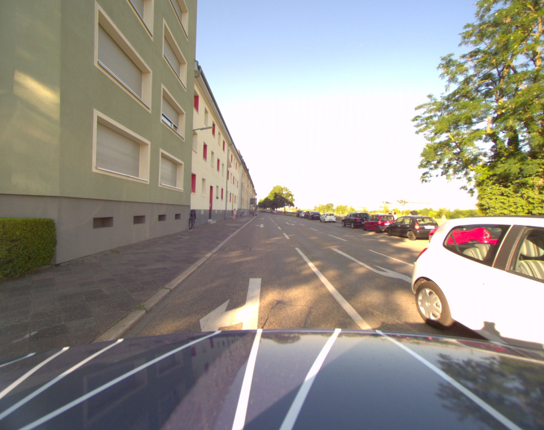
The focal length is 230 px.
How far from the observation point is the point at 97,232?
6703 mm

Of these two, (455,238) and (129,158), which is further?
(129,158)

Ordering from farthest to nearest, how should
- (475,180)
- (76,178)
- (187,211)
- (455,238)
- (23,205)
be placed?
(475,180) → (187,211) → (76,178) → (23,205) → (455,238)

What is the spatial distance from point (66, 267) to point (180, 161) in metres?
8.26

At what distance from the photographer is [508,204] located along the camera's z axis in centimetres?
1500

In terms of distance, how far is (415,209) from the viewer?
20163mm

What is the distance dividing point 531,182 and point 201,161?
2105cm

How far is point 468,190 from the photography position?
19628mm

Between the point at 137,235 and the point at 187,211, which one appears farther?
the point at 187,211

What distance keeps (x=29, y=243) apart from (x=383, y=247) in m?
12.8

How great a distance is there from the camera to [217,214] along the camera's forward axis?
24791mm

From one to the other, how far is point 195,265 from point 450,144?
71.5 ft

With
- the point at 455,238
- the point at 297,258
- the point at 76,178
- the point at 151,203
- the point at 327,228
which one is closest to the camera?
the point at 455,238

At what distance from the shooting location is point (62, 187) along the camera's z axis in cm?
518

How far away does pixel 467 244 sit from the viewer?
2.82 m

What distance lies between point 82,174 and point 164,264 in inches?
126

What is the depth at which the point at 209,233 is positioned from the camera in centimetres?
1442

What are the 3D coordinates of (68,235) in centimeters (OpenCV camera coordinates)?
(-506, 50, 545)

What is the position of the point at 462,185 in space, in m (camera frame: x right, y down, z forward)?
(15.43, -2.37, 19.74)

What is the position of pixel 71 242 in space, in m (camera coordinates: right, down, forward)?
(-5.06, 0.70, 5.55)

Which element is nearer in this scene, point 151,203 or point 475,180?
point 151,203

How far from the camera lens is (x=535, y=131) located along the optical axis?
482 inches

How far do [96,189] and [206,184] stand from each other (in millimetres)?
13691
